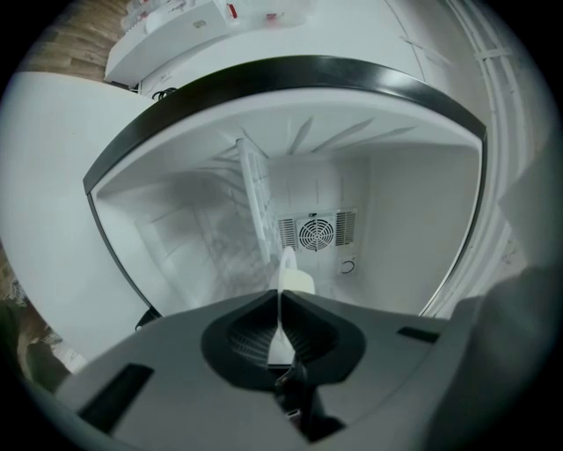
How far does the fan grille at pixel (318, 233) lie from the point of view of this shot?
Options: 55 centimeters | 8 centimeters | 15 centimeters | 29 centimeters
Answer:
29 centimeters
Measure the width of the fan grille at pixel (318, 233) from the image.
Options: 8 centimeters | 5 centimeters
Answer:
8 centimeters
